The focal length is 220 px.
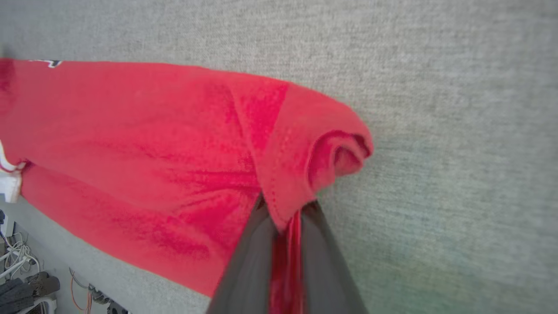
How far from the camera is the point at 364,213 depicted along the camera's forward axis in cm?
9.0

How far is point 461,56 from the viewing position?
7.3cm

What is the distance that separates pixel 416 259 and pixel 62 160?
24.2 centimetres

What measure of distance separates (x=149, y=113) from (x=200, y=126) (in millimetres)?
39

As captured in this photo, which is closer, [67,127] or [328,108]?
[328,108]

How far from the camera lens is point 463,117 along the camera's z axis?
7.4 cm

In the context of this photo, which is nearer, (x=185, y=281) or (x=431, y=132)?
(x=431, y=132)

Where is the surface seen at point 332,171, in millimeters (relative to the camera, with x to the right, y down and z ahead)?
(21, 6, 82)

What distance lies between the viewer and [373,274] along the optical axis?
3.58 inches

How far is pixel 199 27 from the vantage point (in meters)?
0.111

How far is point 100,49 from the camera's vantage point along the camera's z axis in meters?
0.143

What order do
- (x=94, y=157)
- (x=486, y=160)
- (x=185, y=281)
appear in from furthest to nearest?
(x=94, y=157)
(x=185, y=281)
(x=486, y=160)

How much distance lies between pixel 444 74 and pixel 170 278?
7.01 inches

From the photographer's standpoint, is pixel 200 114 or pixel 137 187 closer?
pixel 200 114

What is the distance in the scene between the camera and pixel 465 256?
77 millimetres

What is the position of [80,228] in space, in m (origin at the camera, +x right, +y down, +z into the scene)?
(-0.158, 0.059, 0.166)

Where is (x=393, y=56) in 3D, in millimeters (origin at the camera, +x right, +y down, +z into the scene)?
(44, -37, 80)

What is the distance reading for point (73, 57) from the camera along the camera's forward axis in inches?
6.19

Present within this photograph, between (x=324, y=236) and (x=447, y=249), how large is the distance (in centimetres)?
5.2

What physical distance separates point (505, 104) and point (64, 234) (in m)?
0.333

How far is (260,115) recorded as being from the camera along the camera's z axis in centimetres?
9.7

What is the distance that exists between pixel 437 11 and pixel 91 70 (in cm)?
20.2

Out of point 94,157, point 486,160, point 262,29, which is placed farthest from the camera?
point 94,157
